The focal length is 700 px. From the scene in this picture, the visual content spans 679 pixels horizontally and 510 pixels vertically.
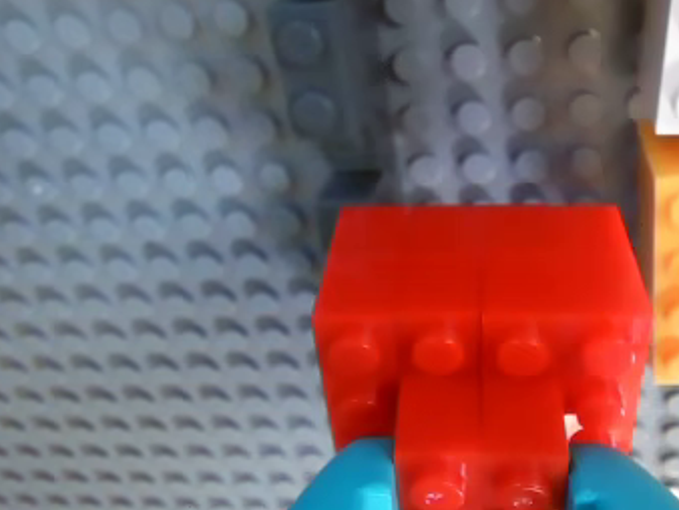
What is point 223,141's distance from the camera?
107 millimetres

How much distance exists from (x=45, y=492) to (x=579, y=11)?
0.146m

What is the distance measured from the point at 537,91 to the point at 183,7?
48mm

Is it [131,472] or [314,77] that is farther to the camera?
[131,472]

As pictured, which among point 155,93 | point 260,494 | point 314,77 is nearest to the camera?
point 314,77

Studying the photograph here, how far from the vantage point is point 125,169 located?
0.374 feet

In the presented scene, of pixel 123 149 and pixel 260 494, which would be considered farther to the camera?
pixel 260 494

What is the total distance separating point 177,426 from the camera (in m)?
0.142

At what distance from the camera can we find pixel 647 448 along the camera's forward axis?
11.9 cm

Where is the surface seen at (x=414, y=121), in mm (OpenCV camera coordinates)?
(10, -19, 98)

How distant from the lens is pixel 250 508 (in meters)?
0.151

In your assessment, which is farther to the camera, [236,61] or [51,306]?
[51,306]

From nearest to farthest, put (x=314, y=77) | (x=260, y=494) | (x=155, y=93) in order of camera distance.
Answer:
(x=314, y=77)
(x=155, y=93)
(x=260, y=494)

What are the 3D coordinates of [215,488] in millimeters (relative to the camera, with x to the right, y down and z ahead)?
(-25, 48, 149)

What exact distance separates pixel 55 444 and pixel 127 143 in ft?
0.241

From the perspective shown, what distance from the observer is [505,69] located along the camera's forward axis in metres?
0.091

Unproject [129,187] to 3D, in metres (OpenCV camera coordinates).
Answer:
(-0.032, -0.010, 0.115)

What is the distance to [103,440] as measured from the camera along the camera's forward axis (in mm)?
149

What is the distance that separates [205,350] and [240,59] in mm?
54

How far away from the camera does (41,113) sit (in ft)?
0.370

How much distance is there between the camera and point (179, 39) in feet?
0.328

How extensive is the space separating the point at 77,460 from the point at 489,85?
4.55 inches
